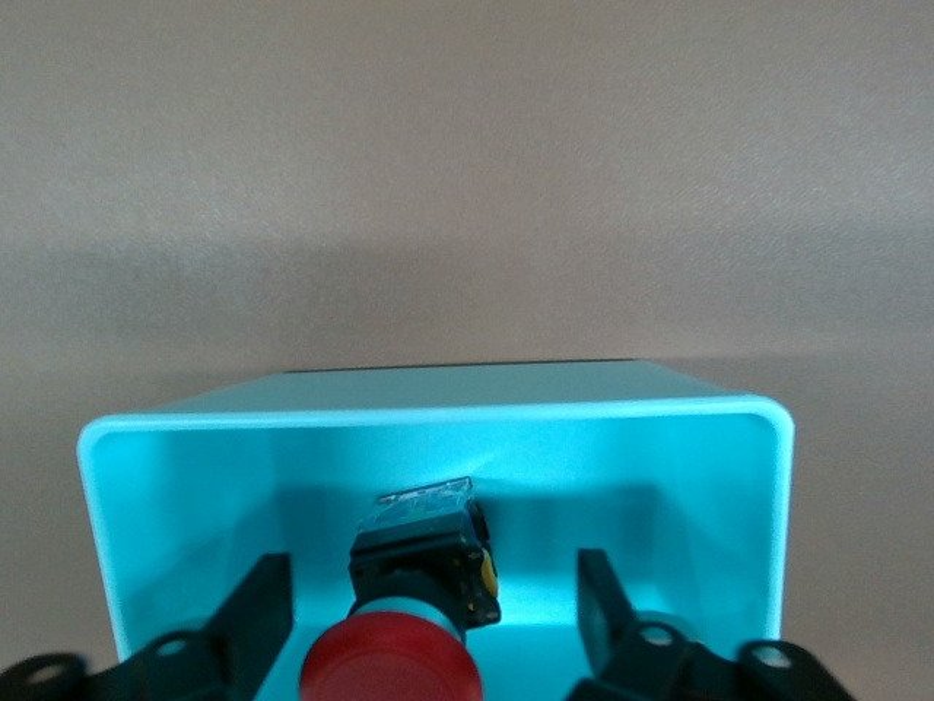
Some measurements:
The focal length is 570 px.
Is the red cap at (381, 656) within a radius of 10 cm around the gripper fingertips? Yes
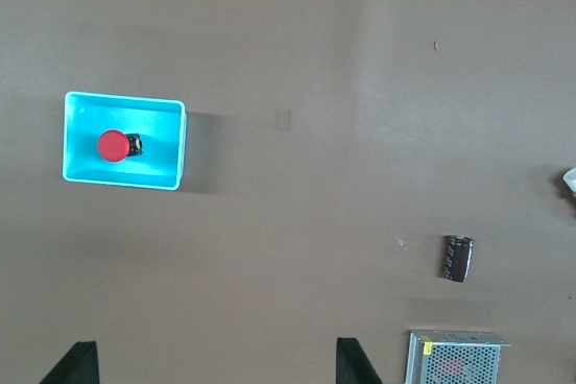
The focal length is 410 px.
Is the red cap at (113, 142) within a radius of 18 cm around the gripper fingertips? No
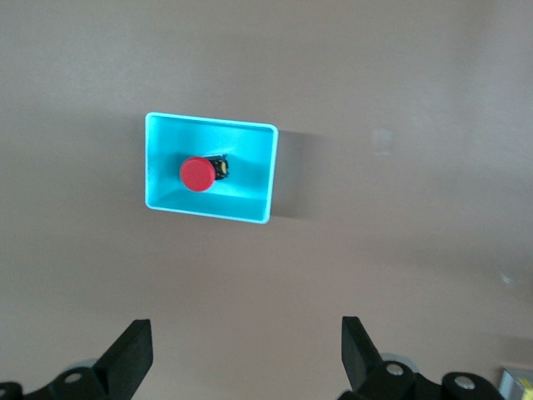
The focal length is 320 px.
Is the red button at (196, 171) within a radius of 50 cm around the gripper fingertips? Yes
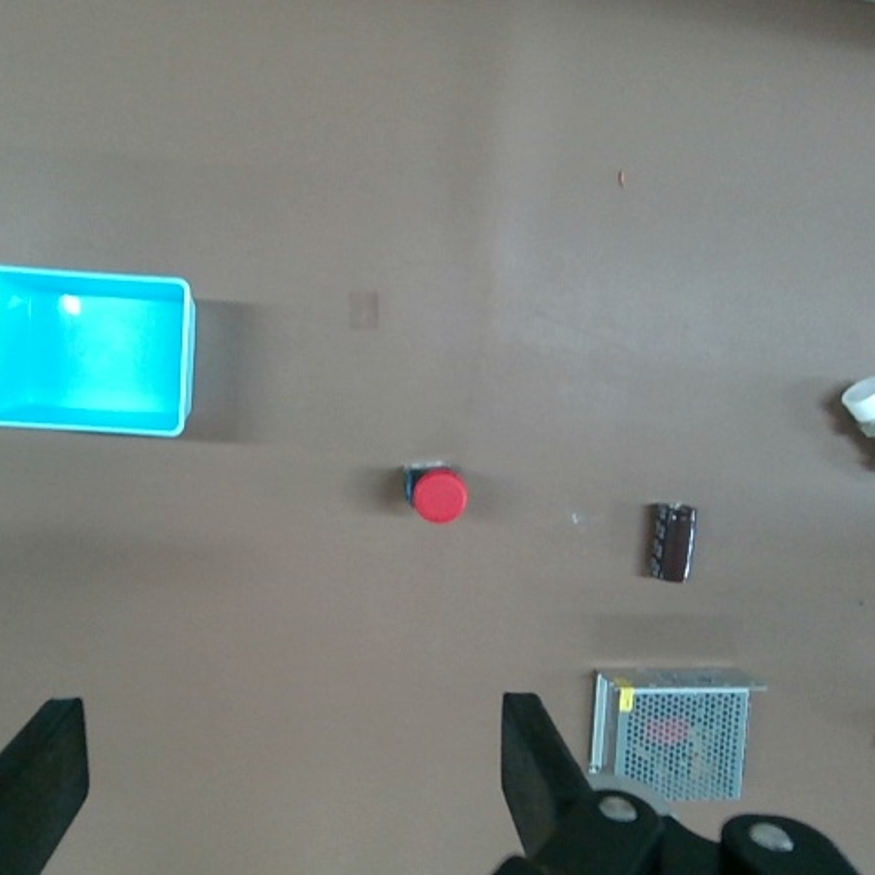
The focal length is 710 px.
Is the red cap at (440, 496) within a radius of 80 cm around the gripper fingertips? Yes
